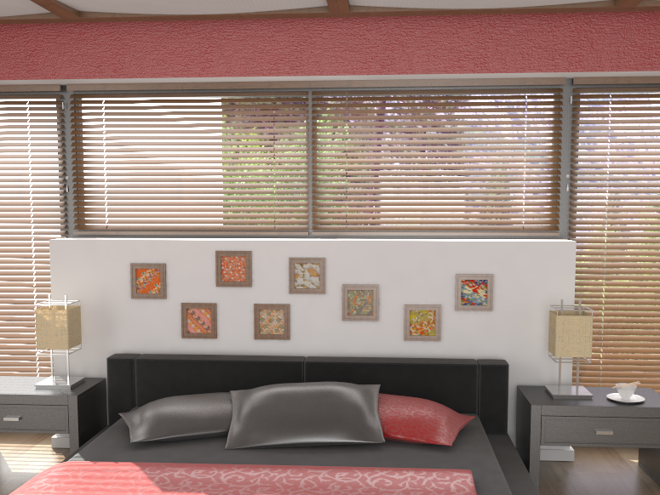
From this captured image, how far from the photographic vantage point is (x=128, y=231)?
4.48m

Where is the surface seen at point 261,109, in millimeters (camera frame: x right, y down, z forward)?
(-399, -809, 4457)

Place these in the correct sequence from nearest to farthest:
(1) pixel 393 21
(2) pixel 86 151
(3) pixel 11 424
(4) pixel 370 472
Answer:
(4) pixel 370 472
(3) pixel 11 424
(1) pixel 393 21
(2) pixel 86 151

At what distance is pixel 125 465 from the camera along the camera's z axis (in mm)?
3017

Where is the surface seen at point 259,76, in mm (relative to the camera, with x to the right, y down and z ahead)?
(-391, -944, 4218)

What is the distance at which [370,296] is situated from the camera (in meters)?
4.13

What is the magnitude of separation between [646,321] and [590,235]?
0.59 m

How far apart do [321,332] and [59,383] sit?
4.70 feet

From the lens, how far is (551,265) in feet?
13.3

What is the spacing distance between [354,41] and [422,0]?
64cm

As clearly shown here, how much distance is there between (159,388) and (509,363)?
1905mm

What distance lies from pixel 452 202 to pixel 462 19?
3.27ft

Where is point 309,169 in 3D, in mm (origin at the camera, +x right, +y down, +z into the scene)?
(-119, -454, 4428)

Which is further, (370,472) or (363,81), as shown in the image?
(363,81)

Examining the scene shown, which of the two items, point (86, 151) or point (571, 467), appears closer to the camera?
point (571, 467)

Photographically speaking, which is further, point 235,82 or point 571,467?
point 235,82

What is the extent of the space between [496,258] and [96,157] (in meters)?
2.38

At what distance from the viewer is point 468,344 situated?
4105 mm

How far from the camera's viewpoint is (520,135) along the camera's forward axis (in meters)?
4.29

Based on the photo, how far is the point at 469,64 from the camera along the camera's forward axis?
412cm

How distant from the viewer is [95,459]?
126 inches

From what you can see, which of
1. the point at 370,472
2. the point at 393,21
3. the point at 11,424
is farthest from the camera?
the point at 393,21

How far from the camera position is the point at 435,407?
354 centimetres
